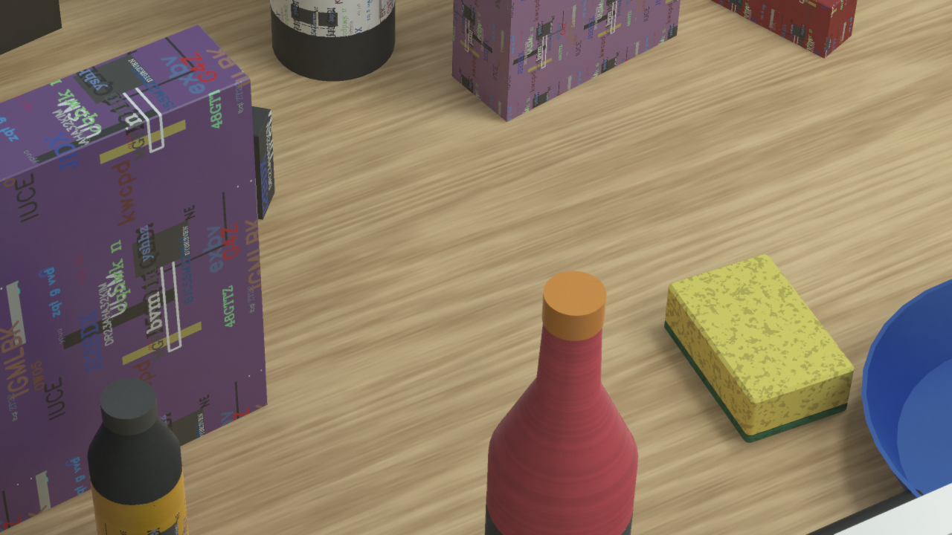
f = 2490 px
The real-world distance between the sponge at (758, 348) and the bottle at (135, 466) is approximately 0.40 m.
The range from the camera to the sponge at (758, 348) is 1.52 m.
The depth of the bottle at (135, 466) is 1.34 m.
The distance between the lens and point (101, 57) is 1.76 m.
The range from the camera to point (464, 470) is 1.49 m.
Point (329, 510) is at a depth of 1.47 m.
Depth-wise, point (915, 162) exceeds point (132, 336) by 0.29 m.
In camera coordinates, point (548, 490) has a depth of 1.23 m.
